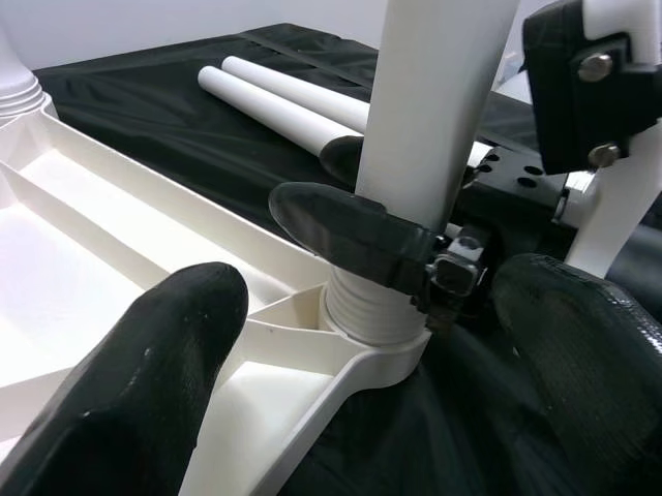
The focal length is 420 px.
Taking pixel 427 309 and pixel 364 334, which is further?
pixel 364 334

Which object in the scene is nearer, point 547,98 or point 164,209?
point 547,98

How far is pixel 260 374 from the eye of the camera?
180mm

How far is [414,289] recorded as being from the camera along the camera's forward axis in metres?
0.137

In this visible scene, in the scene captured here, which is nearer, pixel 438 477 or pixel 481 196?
pixel 481 196

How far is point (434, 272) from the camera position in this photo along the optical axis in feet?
0.422

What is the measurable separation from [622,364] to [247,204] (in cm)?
24.6

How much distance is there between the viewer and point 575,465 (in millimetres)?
69

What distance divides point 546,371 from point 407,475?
0.118 m

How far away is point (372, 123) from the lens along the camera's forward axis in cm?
14.7

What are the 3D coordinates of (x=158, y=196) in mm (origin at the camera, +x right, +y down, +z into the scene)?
(-111, -31, 263)

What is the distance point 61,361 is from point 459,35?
207 mm

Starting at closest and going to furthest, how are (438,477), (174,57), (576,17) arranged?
(576,17)
(438,477)
(174,57)

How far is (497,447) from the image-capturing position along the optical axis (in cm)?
18.2

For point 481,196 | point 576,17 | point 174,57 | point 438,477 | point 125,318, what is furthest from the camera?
point 174,57

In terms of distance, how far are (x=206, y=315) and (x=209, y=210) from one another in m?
0.178

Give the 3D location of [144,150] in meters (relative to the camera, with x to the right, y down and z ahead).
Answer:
(-0.146, -0.073, 0.319)

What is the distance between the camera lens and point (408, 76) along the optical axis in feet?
0.435

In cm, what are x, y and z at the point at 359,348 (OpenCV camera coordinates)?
(1.0, 4.5, 18.3)

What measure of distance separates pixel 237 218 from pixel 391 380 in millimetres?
120

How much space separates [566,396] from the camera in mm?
72

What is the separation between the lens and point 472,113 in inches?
5.35

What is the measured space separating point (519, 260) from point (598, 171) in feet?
0.165
